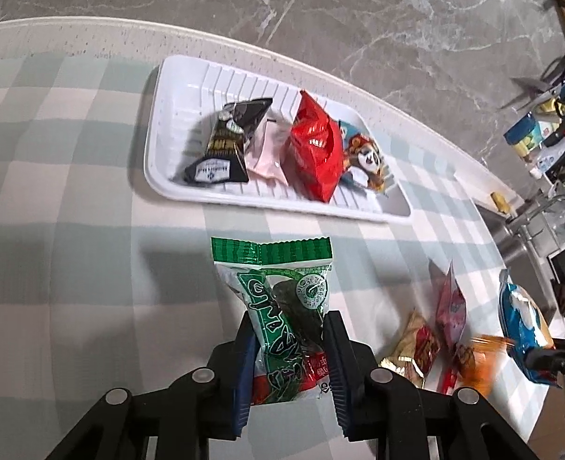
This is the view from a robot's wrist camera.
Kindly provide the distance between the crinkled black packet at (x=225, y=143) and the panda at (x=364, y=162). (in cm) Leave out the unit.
16.6
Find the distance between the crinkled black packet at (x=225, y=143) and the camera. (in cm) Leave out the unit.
21.7
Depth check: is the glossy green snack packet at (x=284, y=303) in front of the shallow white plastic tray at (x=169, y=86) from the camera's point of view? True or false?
True.
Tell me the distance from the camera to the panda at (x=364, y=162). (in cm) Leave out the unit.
31.1
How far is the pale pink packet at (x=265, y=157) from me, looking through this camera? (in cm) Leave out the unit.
26.2
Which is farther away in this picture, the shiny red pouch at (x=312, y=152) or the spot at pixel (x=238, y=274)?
shiny red pouch at (x=312, y=152)
